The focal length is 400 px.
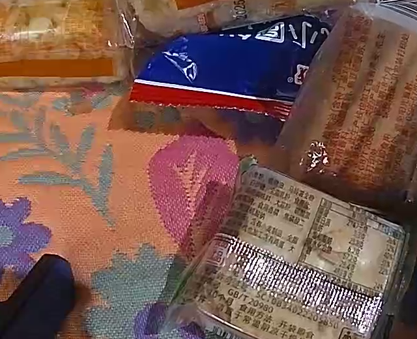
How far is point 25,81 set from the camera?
0.476ft

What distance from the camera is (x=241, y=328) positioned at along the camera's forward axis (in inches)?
3.56

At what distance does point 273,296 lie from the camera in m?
0.09

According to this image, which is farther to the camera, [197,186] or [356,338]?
[197,186]

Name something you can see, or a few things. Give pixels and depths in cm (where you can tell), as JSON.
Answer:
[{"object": "clear-wrapped cake", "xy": [296, 290]}, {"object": "blue wrapper", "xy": [230, 69], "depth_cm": 13.0}]

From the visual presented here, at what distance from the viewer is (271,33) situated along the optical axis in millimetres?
128

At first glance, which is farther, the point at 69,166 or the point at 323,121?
the point at 69,166

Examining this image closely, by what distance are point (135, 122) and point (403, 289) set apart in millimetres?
106

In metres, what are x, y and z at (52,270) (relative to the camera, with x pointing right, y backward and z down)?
(-0.043, -0.101, 0.028)

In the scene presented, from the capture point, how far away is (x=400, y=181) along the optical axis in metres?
0.10

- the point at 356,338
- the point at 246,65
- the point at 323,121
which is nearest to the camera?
the point at 356,338

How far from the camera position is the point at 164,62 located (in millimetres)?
130

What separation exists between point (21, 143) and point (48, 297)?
0.07m

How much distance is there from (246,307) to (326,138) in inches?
1.99

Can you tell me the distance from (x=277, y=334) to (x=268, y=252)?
0.067 ft

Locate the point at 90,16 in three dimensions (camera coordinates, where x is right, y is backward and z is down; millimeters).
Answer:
(-43, -132, -54)

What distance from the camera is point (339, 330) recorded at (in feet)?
0.29

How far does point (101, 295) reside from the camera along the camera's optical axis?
0.363 ft
